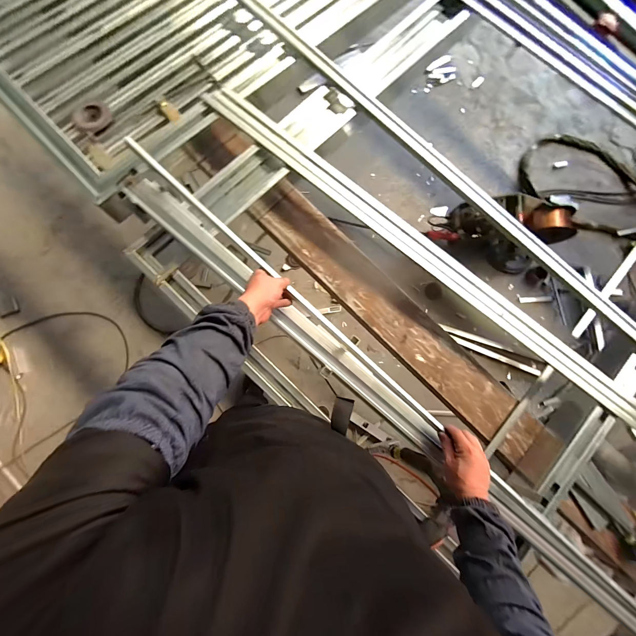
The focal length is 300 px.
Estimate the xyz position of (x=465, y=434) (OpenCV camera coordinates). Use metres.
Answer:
(0.302, 0.238, 0.617)

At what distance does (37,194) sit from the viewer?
151.7cm

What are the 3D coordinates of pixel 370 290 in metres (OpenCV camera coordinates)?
(0.148, -0.080, 0.859)

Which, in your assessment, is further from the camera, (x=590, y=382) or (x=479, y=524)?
(x=590, y=382)

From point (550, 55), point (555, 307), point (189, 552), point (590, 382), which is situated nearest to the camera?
point (189, 552)

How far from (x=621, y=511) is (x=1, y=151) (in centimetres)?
282.4

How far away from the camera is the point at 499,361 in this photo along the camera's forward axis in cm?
152.9

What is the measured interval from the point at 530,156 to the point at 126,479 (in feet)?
7.428

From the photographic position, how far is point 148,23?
85.8 cm

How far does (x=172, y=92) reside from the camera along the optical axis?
825mm

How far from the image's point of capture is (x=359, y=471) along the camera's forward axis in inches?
13.58

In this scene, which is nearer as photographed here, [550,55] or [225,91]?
[225,91]

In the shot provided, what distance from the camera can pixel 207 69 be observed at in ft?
2.733

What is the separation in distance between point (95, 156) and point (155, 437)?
817mm

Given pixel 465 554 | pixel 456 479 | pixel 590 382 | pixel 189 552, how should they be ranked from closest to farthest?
pixel 189 552 < pixel 465 554 < pixel 456 479 < pixel 590 382

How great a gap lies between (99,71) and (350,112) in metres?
0.698

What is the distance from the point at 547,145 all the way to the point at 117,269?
2522mm

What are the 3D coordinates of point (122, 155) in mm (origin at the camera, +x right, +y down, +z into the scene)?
(-510, -423, 786)

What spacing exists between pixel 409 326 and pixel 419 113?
1.473m

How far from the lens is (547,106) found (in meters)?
1.718

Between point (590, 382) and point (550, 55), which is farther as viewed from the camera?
point (550, 55)

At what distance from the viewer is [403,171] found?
161.5cm

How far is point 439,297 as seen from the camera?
5.189ft
